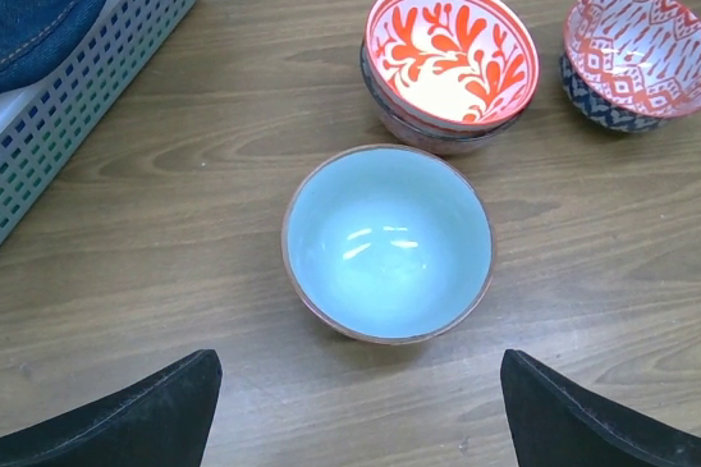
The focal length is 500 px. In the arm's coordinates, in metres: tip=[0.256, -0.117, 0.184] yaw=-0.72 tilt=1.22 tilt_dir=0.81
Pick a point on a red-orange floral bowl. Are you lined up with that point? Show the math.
Red-orange floral bowl: at (452, 54)
Spot straight below the gripper: (340, 423)
Error right in the image ≈ 0.072 m
Error up in the image ≈ 0.255 m
Image right, in the arm's axes = (cos(yaw), sin(yaw)) = (cos(-0.72), sin(-0.72)) = (0.752, -0.659)
Image up, in the arm's axes = (-sin(yaw), cos(yaw)) = (0.659, 0.752)
Move = error right × image right + error up × image up = 0.072 × (0.752, -0.659) + 0.255 × (0.659, 0.752) = (0.222, 0.144) m
Target = tip + move = (0.256, -0.117) + (0.222, 0.144) = (0.478, 0.027) m
Length of the move = √(0.222² + 0.144²) = 0.265 m
Lined up (within 0.02 m)? 0.265 ≥ 0.02, so no
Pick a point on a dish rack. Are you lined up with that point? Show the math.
Dish rack: at (26, 133)
Spot straight below the gripper: (340, 423)
Error right in the image ≈ -0.176 m
Error up in the image ≈ 0.143 m
Image right, in the arm's axes = (cos(yaw), sin(yaw)) = (cos(-0.72), sin(-0.72)) = (0.752, -0.659)
Image up, in the arm's axes = (-sin(yaw), cos(yaw)) = (0.659, 0.752)
Move = error right × image right + error up × image up = -0.176 × (0.752, -0.659) + 0.143 × (0.659, 0.752) = (-0.038, 0.224) m
Target = tip + move = (0.256, -0.117) + (-0.038, 0.224) = (0.218, 0.107) m
Length of the move = √((-0.038)² + 0.224²) = 0.227 m
Lined up (within 0.02 m)? 0.227 ≥ 0.02, so no
